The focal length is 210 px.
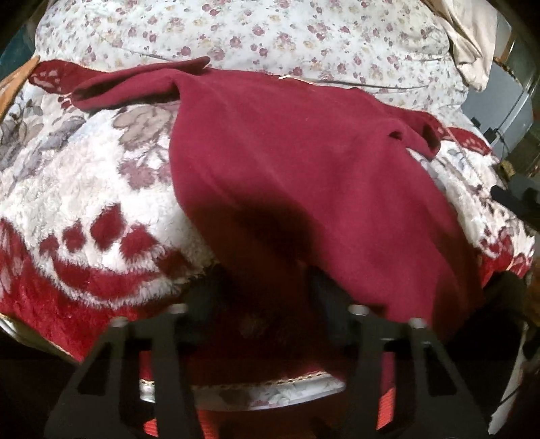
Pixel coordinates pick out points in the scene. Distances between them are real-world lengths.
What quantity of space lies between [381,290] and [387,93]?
1.869 feet

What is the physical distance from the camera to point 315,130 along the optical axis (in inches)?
8.23

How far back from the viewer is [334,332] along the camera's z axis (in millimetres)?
72

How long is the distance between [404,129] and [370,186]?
0.191m

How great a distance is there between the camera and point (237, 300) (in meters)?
0.116

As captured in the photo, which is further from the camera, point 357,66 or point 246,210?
point 357,66

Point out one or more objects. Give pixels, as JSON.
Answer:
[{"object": "fleecy red-and-white floral blanket", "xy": [84, 189]}]

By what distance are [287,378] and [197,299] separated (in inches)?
3.44

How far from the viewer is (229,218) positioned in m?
0.127

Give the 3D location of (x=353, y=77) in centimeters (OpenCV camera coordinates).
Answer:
(21.7, -36.4, 39.9)

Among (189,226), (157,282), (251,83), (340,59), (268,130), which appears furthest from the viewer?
(340,59)

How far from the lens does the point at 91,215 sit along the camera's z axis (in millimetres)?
112

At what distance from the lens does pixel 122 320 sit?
0.064 m

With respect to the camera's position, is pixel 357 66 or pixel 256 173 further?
pixel 357 66

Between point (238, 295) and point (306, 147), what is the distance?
0.474ft

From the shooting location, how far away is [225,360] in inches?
4.08

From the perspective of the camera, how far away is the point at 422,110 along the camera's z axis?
18.28 inches

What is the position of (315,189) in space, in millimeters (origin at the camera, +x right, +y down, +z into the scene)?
(37, -24, 157)
